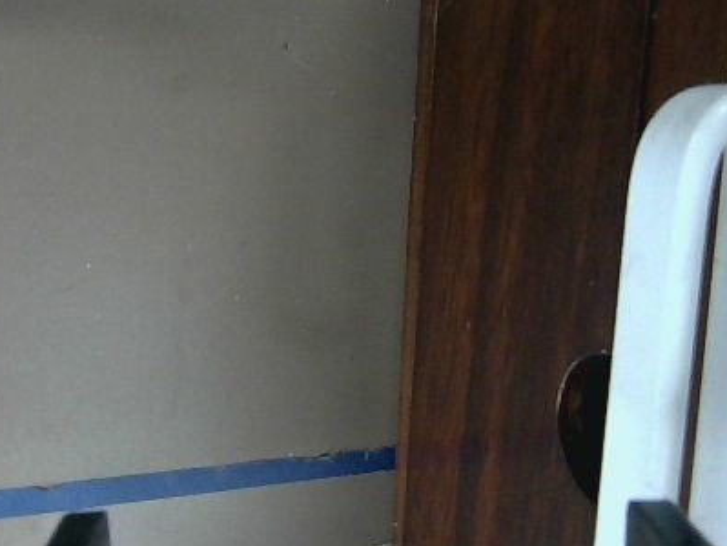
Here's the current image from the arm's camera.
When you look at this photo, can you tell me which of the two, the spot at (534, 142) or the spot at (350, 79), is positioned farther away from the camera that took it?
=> the spot at (350, 79)
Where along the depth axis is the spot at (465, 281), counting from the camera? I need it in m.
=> approximately 0.280 m
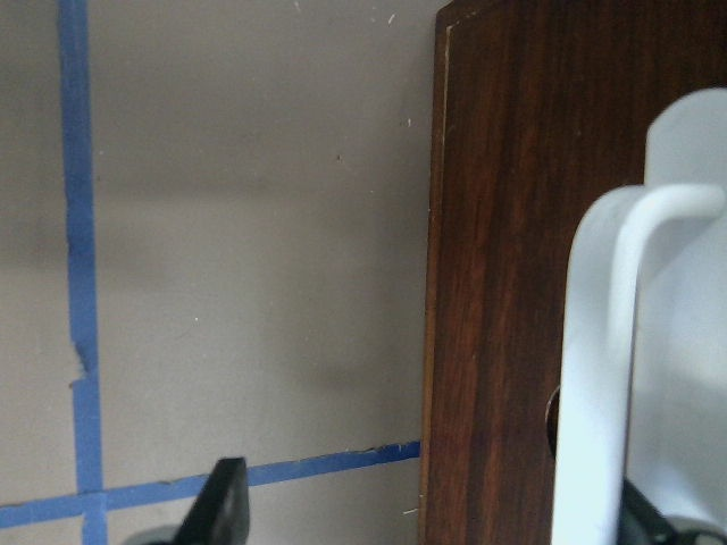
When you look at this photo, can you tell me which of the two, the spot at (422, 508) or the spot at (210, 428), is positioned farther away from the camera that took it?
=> the spot at (422, 508)
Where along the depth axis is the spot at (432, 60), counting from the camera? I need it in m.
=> approximately 0.266 m
